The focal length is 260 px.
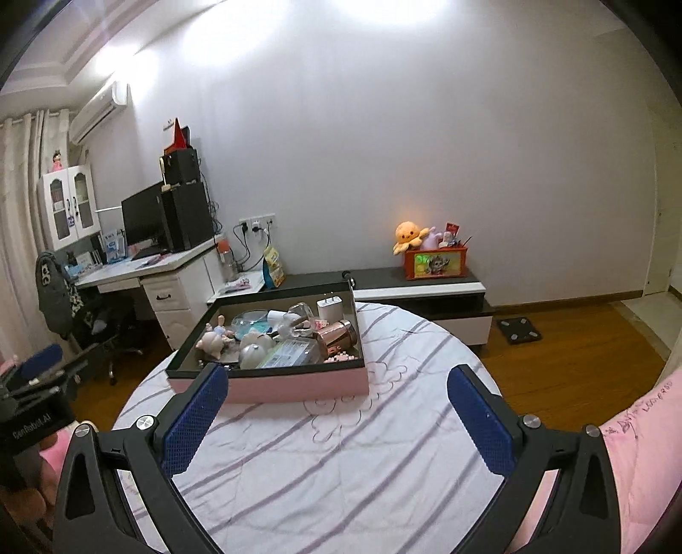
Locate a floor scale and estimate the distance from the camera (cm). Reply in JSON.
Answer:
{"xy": [518, 329], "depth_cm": 137.9}

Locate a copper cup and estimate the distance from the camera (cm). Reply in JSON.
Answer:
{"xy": [339, 335], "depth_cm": 37.9}

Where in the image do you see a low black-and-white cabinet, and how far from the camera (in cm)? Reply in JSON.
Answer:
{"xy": [426, 294], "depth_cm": 118.7}

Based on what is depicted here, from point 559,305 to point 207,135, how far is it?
2.75 metres

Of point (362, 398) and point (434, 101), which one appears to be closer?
point (362, 398)

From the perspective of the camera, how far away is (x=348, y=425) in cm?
27.3

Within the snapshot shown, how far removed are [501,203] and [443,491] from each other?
5.236 ft

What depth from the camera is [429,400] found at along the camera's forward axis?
0.927ft

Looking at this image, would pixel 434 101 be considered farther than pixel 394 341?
Yes

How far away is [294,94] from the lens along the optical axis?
46.15 inches

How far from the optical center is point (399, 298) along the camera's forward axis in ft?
3.98

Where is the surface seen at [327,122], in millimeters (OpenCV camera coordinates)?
(-45, -938, 1232)

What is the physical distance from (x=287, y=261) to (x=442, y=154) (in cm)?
112.8

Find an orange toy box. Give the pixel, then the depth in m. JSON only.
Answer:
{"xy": [435, 262], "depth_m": 1.283}

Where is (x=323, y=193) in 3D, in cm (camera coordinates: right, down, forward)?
(-7.0, -55.8, 141.1)

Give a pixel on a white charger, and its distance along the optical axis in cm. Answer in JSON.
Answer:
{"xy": [330, 308], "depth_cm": 43.9}

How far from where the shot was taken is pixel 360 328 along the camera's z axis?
1.476 feet

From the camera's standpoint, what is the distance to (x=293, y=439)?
0.26 metres

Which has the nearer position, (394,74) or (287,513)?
(287,513)

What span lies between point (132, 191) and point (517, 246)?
9.204 feet

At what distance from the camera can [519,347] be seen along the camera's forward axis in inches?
49.19

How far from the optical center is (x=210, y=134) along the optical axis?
4.250 feet
